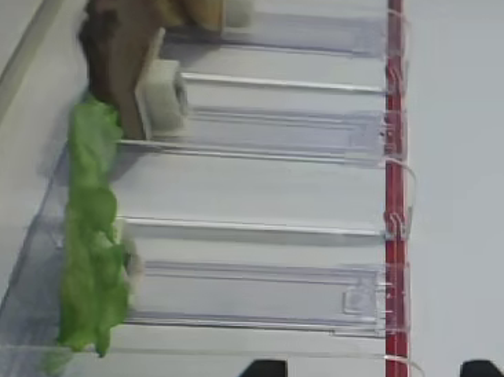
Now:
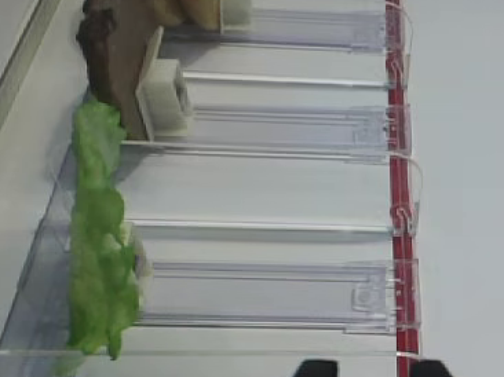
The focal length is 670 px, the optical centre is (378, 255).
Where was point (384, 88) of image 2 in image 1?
[383, 94]
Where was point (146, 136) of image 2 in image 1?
[143, 136]
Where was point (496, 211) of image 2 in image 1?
[490, 218]
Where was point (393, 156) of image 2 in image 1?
[388, 160]
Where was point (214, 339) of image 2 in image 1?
[203, 338]
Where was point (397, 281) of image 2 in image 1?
[388, 284]
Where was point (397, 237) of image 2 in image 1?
[389, 241]
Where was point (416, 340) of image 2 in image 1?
[405, 344]
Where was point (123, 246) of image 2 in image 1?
[114, 244]
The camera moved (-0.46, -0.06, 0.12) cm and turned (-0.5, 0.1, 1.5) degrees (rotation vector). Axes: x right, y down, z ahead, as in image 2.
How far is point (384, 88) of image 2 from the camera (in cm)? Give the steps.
Same point in image 1: (383, 94)
Lens distortion: small
Without the rotation = (383, 94) rotated by (0.5, -0.1, -1.5) degrees = (378, 88)
Shift in x = 378 − 384 = -6 px, too small to triangulate
Depth ≈ 42.8 cm
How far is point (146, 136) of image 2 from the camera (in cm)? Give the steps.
Same point in image 1: (143, 136)
Lens distortion: small
Without the rotation = (143, 136) rotated by (0.5, -0.1, -1.5) degrees = (138, 136)
Shift in x = 138 − 146 = -8 px, too small to triangulate
Depth ≈ 36.8 cm
